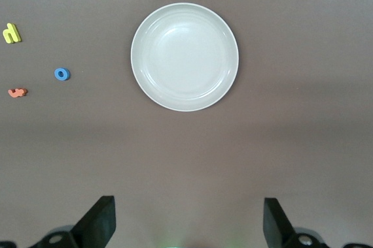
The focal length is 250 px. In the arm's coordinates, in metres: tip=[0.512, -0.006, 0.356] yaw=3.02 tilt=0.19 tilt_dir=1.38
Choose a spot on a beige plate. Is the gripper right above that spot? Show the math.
Beige plate: pixel (184, 57)
Spot straight below the gripper: (203, 88)
Gap right in the image ≈ -0.036 m
Gap up in the image ≈ 0.061 m
Image right, in the arm's axes = (cos(yaw), sin(yaw)) = (cos(3.02), sin(3.02)) = (-0.993, 0.121)
Image up, in the arm's axes = (-sin(yaw), cos(yaw)) = (-0.121, -0.993)
Move = gap right × image right + gap up × image up = -0.036 × (-0.993, 0.121) + 0.061 × (-0.121, -0.993) = (0.028, -0.065) m
Target = tip + move = (0.512, -0.006) + (0.028, -0.065) = (0.540, -0.071) m
Length of the move = √(0.028² + (-0.065)²) = 0.071 m
Lined up (within 0.02 m)? 0.071 ≥ 0.02, so no
